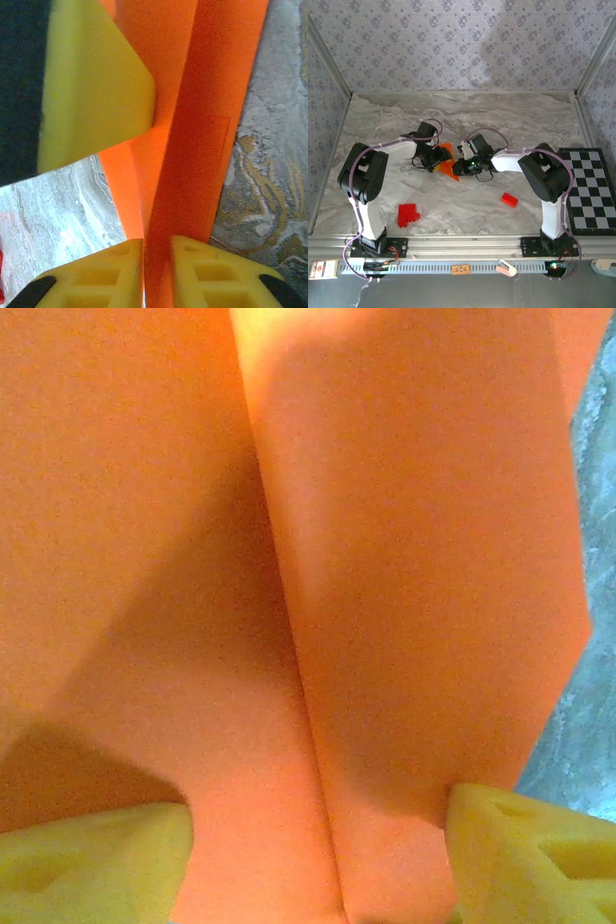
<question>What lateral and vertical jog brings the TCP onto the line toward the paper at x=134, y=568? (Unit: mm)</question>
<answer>left by 22 mm and up by 49 mm</answer>
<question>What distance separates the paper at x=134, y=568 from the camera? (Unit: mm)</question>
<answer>approx. 66 mm</answer>
